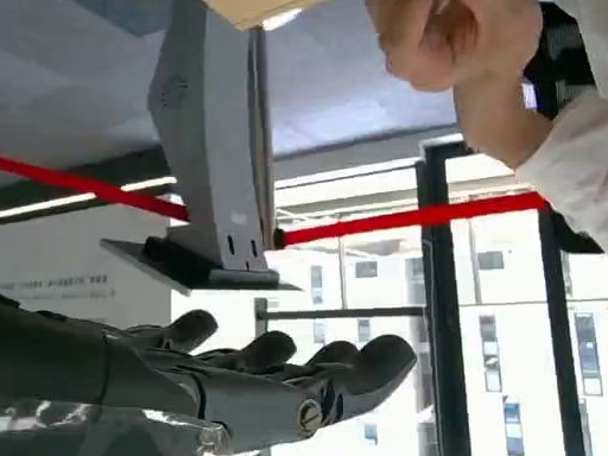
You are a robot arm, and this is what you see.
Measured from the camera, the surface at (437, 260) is 3.33 m away.
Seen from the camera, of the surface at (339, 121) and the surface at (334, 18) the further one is the surface at (339, 121).
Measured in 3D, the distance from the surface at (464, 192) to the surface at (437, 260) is 0.58 m.
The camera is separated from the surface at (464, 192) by 3.59 m.
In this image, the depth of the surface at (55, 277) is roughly 3.39 m.
